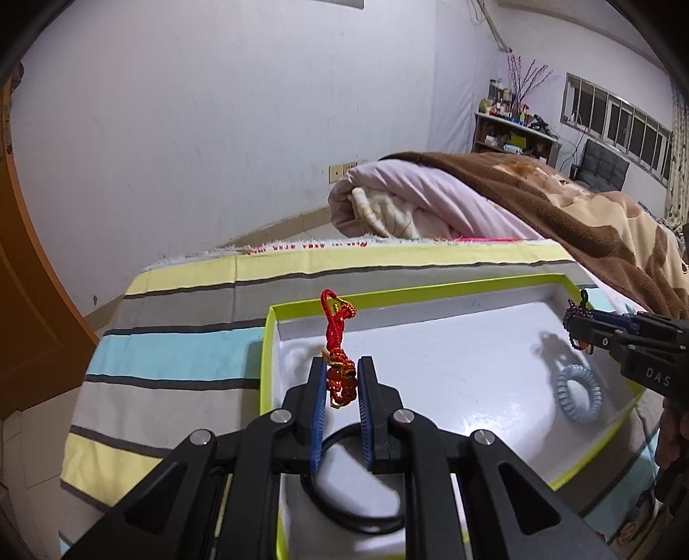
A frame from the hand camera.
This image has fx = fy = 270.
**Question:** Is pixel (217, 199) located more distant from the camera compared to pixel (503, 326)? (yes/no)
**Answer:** Yes.

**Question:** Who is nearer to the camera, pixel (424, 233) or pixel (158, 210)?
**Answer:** pixel (424, 233)

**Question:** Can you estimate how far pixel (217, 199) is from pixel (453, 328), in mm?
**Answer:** 1042

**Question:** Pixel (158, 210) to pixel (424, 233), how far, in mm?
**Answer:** 942

